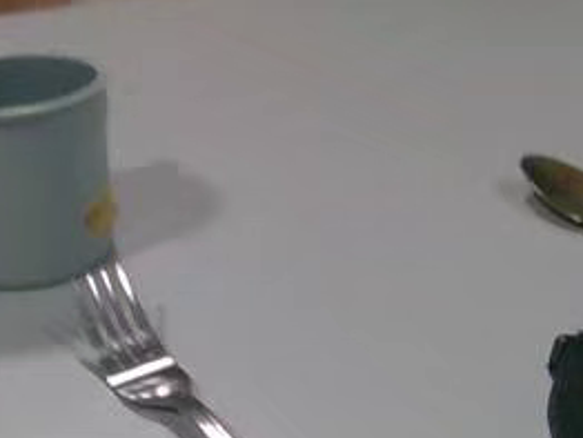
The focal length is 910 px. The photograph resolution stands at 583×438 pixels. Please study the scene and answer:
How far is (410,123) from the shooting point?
52.2 centimetres

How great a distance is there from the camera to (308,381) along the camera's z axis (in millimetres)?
319

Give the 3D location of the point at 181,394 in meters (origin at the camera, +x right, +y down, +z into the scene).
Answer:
(-0.037, 0.060, 0.307)

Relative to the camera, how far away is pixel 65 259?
0.356m

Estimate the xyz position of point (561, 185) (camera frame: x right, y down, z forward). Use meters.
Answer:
(0.121, -0.014, 0.427)

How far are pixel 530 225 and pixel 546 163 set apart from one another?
0.038 meters

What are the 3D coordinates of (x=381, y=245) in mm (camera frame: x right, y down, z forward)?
(39, 12, 403)

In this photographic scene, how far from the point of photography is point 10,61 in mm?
382

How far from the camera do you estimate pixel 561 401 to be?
0.327 ft

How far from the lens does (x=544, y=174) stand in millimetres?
436

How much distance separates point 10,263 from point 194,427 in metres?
0.108

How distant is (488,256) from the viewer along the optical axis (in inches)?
15.61

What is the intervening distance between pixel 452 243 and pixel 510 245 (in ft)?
0.079

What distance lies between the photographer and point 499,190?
1.476 feet

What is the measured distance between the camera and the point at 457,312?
0.359 meters
